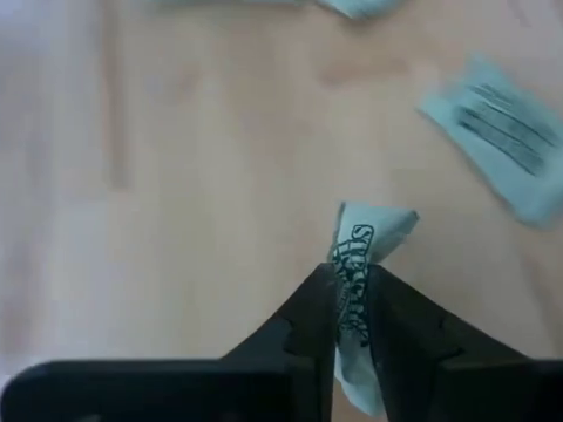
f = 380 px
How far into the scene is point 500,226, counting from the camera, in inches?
Around 4.5in.
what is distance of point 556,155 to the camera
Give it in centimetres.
Around 11.1cm.
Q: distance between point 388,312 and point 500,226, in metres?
Around 0.062m.
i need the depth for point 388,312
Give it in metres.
Around 0.078m.
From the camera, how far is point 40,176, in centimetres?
Around 18.2cm.
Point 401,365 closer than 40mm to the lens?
No.
